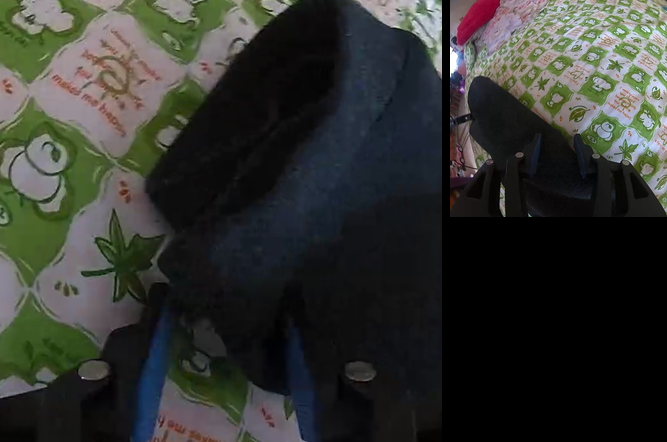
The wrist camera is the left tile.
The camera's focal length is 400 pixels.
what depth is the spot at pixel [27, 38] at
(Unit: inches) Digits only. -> 4.8
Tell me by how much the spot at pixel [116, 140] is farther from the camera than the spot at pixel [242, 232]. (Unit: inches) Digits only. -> 1.0
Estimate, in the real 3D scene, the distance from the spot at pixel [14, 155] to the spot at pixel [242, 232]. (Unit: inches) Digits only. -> 2.9
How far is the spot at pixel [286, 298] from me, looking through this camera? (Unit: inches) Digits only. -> 4.3
